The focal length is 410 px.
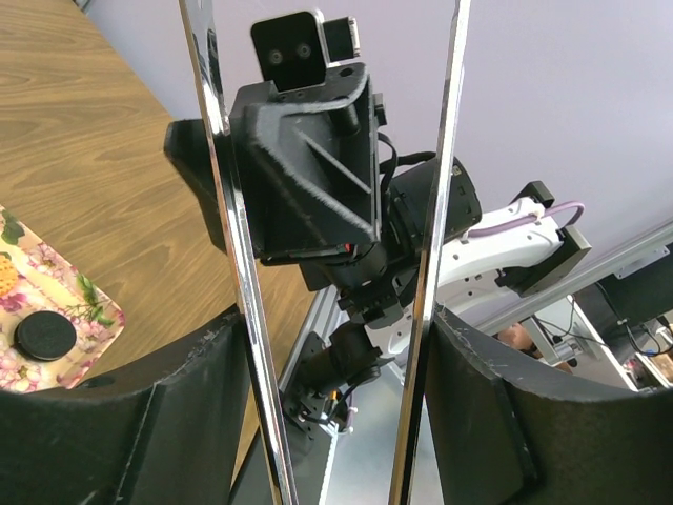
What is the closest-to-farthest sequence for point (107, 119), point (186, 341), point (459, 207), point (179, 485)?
1. point (179, 485)
2. point (186, 341)
3. point (459, 207)
4. point (107, 119)

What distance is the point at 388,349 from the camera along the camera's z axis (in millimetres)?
563

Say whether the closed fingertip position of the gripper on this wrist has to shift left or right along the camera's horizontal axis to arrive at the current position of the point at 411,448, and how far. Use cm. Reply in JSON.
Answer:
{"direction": "right", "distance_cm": 2.2}

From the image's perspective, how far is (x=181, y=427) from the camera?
0.08 meters

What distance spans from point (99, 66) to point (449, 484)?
2.696ft

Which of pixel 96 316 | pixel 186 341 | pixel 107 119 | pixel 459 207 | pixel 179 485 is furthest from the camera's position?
pixel 107 119

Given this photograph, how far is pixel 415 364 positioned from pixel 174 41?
2.835ft

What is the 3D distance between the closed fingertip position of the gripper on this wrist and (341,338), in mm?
455

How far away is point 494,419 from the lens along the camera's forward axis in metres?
0.07

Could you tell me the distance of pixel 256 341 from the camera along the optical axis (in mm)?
121

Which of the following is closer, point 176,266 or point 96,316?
point 96,316

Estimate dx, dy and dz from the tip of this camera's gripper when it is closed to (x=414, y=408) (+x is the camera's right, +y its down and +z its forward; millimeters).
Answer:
(23, 26, -33)

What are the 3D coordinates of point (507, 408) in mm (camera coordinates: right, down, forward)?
(28, 26, 69)

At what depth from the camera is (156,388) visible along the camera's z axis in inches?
2.78

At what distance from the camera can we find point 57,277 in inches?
16.24

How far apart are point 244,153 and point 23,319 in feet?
1.17

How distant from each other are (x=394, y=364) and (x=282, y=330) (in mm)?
358

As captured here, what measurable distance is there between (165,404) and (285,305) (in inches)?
26.56

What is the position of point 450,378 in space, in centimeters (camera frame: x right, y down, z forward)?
(2.8, 3.1, 10.3)

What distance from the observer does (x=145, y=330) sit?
47.0 centimetres

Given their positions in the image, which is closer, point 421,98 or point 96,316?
point 96,316

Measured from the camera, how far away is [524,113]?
2.484 feet

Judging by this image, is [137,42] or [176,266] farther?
[137,42]

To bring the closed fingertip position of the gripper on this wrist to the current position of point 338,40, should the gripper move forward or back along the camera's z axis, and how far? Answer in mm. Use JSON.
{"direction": "forward", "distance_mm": 102}

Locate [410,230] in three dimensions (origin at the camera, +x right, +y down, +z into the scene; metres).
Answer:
(0.050, -0.018, 0.293)

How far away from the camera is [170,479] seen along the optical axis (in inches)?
2.98

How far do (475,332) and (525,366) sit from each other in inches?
0.90
